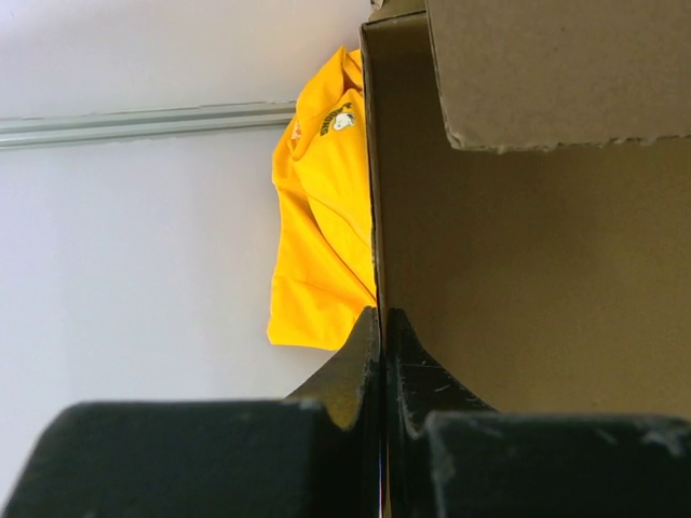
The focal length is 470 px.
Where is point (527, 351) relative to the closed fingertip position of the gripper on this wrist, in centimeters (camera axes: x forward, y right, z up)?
(2.9, 5.8, -1.7)

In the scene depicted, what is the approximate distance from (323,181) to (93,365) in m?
0.383

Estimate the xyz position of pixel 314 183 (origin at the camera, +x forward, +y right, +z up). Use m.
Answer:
(0.605, -0.038, 0.096)

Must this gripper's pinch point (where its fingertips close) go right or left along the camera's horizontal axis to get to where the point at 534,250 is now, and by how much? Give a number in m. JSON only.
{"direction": "right", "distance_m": 0.058}

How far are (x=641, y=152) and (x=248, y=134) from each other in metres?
0.678

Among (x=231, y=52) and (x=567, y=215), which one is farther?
(x=231, y=52)

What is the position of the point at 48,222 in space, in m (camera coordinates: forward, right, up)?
(0.671, -0.405, 0.049)

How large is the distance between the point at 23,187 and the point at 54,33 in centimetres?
24.1

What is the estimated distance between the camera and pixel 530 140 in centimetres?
7.2

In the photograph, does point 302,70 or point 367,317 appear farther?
point 302,70

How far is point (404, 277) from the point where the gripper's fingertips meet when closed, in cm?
2.1

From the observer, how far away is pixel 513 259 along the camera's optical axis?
0.559 feet

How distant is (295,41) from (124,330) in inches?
17.45

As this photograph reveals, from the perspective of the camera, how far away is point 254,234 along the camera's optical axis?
28.48 inches

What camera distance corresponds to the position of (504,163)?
159 mm

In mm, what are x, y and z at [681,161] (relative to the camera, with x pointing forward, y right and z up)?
(164, 127, 37)

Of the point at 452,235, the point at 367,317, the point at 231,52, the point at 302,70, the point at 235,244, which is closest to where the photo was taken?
the point at 367,317

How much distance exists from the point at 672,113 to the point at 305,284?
607mm

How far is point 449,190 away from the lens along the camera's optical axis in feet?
0.527

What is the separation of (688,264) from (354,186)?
1.344 feet

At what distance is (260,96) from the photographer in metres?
0.706

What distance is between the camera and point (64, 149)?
70.2 centimetres

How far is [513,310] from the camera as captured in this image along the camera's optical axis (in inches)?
6.85

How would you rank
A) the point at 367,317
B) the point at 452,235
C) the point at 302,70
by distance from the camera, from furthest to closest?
the point at 302,70, the point at 452,235, the point at 367,317

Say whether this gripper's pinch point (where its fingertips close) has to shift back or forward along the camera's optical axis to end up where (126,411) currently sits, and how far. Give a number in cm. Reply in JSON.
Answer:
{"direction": "back", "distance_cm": 11.4}

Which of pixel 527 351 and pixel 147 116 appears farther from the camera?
pixel 147 116

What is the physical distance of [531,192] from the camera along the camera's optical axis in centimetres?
16.4
